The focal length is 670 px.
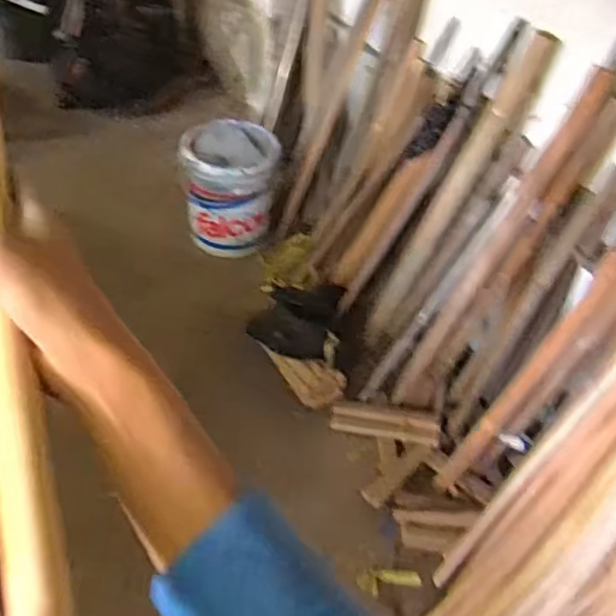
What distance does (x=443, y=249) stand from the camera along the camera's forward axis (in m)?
1.847

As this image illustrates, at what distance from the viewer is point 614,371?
1.355 meters

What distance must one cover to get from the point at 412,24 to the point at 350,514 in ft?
4.530

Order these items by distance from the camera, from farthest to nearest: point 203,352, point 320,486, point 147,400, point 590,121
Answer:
point 203,352, point 320,486, point 590,121, point 147,400

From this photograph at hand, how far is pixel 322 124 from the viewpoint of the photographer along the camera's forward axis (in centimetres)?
226.8

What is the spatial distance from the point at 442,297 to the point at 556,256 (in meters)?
0.302

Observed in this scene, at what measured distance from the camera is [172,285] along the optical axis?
2172 millimetres

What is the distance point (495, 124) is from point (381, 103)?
50.3cm

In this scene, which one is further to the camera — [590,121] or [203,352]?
[203,352]

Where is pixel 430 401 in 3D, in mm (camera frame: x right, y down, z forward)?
(337, 251, 1871)

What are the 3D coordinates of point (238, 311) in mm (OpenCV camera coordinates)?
(-231, 4, 2192)

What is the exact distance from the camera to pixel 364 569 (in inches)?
64.70

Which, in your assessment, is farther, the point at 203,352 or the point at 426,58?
the point at 203,352

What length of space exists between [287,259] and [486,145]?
0.841 m

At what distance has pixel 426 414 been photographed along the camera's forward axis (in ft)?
6.124

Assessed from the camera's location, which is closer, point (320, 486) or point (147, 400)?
point (147, 400)

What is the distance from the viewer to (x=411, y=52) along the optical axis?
1.939m

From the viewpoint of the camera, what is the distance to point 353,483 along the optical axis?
5.571 ft

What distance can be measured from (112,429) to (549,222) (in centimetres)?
143.1

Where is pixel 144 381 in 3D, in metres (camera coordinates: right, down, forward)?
(-0.079, 0.034, 0.323)

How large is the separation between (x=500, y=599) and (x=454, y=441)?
45.1 cm

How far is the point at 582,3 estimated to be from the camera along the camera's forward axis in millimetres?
1409

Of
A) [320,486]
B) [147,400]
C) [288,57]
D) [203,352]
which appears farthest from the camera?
[288,57]
